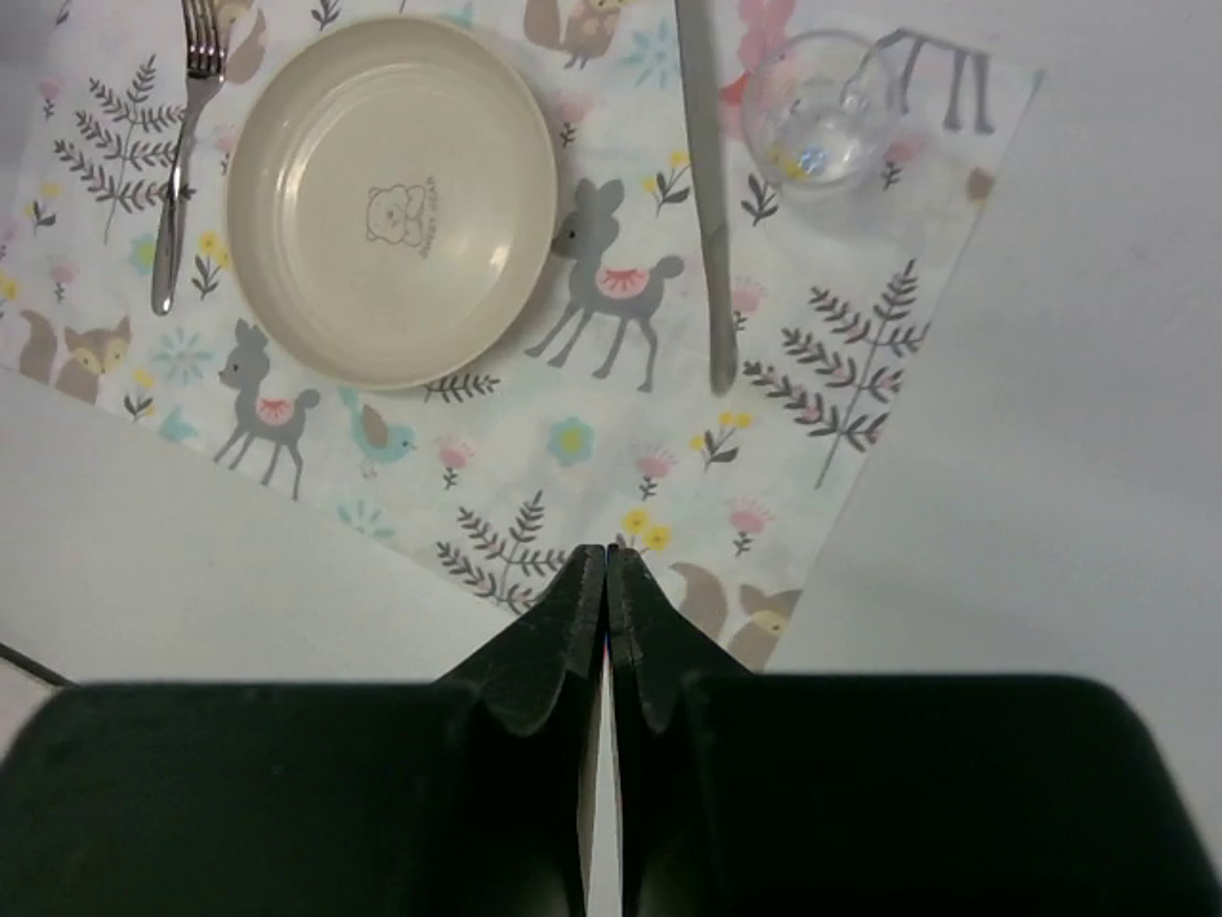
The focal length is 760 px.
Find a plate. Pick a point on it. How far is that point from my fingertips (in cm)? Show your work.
Where the fingertips would meet: at (604, 560), depth: about 14.9 cm
Plate: at (392, 190), depth: about 42.3 cm
Ahead = object depth - fingertip depth = 42.3 - 14.9 = 27.4 cm
Right of the fingertips: about -11.9 cm
Down from the fingertips: about -17.0 cm
Straight-line distance = sqrt(ahead^2 + right^2 + down^2) = sqrt(27.4^2 + (-11.9)^2 + (-17.0)^2) = 34.4 cm
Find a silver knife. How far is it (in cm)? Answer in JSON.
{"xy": [697, 52], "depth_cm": 38.0}
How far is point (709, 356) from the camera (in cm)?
38.6
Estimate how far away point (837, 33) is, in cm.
36.4
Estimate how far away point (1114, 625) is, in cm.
34.9
